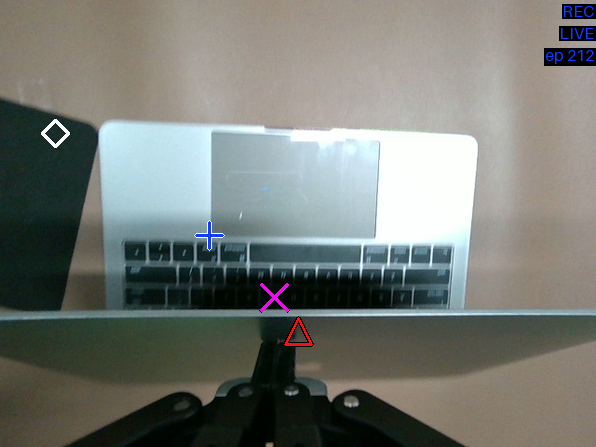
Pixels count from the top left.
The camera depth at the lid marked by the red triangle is 15.9 cm.
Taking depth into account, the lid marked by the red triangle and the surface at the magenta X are 14.5 cm apart.
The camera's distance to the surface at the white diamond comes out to 27.7 cm.
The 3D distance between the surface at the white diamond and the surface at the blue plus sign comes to 14.1 cm.
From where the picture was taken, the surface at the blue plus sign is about 29.2 cm away.
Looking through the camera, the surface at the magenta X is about 30.2 cm away.
